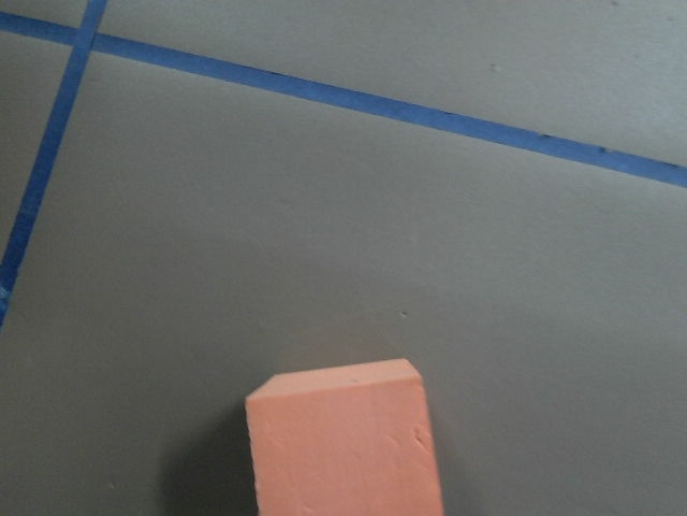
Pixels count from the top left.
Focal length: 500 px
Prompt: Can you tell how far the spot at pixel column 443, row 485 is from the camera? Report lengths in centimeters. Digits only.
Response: 22

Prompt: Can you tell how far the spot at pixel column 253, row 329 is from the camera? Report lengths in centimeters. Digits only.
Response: 24

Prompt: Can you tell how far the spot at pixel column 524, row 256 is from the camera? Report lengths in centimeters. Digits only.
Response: 24

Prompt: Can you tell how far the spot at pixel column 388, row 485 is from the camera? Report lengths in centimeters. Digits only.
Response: 17

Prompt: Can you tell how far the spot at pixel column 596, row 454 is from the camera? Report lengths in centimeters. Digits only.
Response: 22

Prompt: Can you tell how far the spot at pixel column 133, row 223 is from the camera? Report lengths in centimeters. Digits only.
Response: 24

